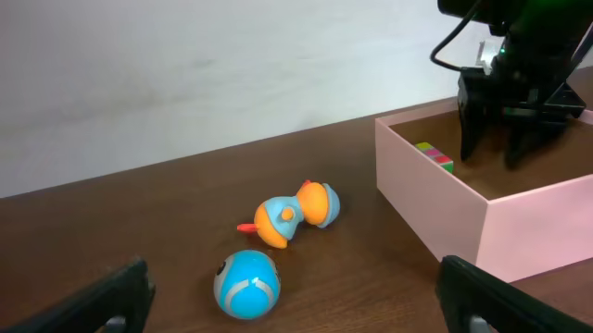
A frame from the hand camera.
Horizontally, the blue ball toy at (247, 278) is offset from the gripper to the left.
Horizontally, the orange-and-blue duck toy at (311, 207) is offset from the gripper to the right.
The axial distance from the jaws to the blue ball toy at (247, 278) is 11 cm.
Looking down the gripper's axis, the fingertips are behind the orange-and-blue duck toy at (311, 207) by 22 cm.
